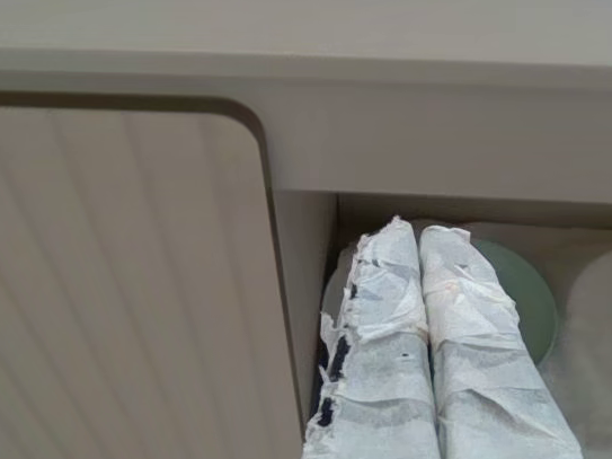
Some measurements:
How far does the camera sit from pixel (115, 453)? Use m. Approximately 0.721 meters.
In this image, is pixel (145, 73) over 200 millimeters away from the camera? Yes.
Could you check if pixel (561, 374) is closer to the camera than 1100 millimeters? Yes.
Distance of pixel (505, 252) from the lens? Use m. Approximately 0.821 meters.
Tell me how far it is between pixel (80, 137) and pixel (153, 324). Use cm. Approximately 17.4 centimeters.
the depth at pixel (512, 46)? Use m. Approximately 0.376 meters.
